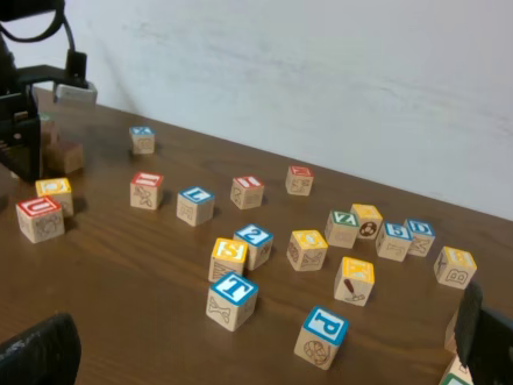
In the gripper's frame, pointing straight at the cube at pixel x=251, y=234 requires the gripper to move down.
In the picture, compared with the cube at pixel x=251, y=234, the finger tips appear lower.
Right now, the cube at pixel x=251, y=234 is 11.0 in from the gripper tips.
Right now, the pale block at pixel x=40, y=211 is 12.8 in from the gripper tips.
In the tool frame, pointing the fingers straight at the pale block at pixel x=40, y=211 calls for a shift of 8.2 in to the left and 2.9 in down.
